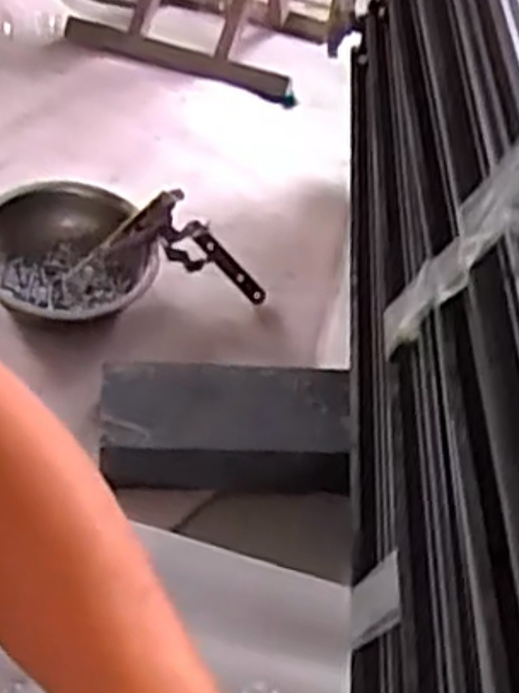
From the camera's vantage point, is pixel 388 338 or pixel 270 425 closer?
pixel 388 338

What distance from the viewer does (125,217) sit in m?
1.049

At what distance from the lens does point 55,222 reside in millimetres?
1063

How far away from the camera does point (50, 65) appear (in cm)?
133.2

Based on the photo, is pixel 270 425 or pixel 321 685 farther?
pixel 270 425

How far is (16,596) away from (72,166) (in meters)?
0.921

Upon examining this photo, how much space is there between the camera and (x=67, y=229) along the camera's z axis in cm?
106.4

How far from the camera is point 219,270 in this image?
1.049m

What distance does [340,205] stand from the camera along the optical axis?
1215 mm

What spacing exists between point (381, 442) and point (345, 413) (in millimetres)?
188

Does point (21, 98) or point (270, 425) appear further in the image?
point (21, 98)

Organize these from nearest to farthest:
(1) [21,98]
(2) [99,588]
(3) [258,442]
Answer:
(2) [99,588], (3) [258,442], (1) [21,98]

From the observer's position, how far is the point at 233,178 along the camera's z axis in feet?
4.038

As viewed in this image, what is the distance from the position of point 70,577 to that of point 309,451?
50.5cm

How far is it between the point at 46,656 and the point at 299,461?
50.7 cm

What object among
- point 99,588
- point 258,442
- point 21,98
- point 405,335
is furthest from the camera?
point 21,98

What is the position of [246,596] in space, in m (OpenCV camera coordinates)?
(-0.010, 0.197, 0.796)

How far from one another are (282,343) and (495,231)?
0.484 metres

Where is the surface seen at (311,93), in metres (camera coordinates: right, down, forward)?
(0.070, -0.343, 1.418)

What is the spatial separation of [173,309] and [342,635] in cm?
37.5

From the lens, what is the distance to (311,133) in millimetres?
1358

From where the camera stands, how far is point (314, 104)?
4.572ft

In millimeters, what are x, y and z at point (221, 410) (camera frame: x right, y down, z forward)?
(-34, 56, 886)
